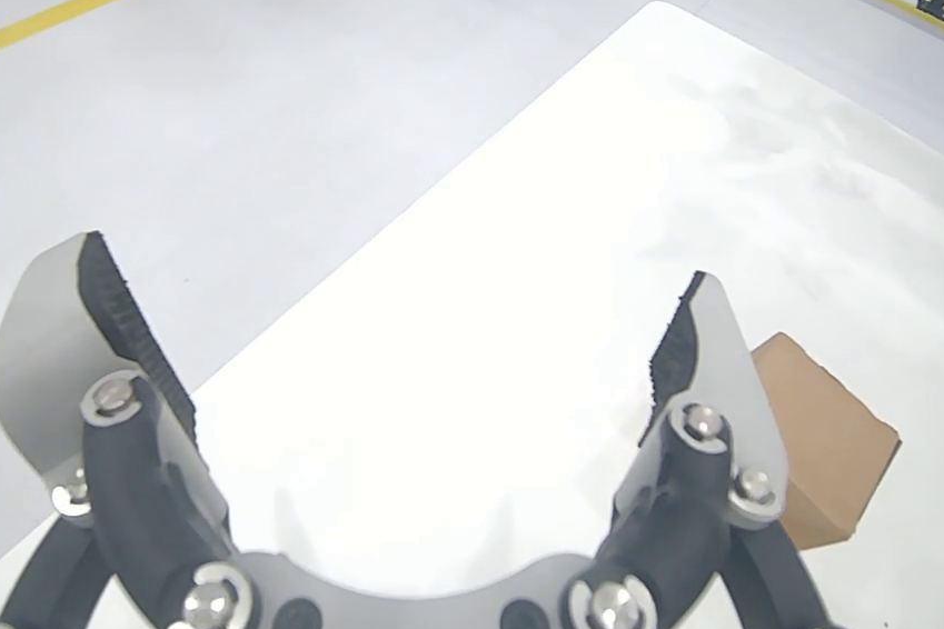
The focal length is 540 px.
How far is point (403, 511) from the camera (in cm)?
29.2
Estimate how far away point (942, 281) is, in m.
0.469
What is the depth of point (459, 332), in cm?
36.7
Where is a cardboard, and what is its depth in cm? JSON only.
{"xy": [843, 448], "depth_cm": 26.5}
